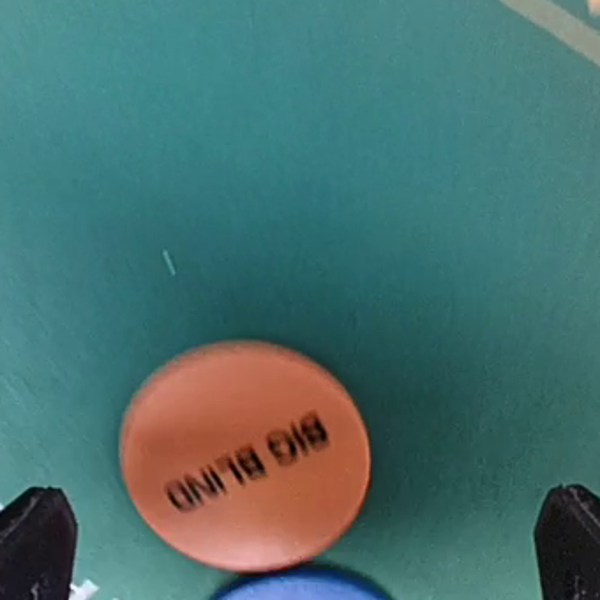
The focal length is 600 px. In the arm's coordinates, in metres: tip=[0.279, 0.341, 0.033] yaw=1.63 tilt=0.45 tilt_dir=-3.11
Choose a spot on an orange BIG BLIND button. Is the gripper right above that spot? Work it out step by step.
Orange BIG BLIND button: pixel (242, 445)
Spot straight below the gripper: (304, 495)
Error right in the image ~ -0.011 m
Error up in the image ~ 0.012 m
Image right, in the arm's axes = (cos(yaw), sin(yaw)) = (cos(1.63), sin(1.63)) = (-0.059, 0.998)
Image up, in the arm's axes = (-sin(yaw), cos(yaw)) = (-0.998, -0.059)
Move = error right * image right + error up * image up = -0.011 * (-0.059, 0.998) + 0.012 * (-0.998, -0.059) = (-0.011, -0.012) m
Target = tip + move = (0.279, 0.341) + (-0.011, -0.012) = (0.268, 0.329) m
Length of the move = sqrt((-0.011)**2 + (-0.012)**2) = 0.016 m
Lined up (within 0.02 m)? 0.016 < 0.02, so yes
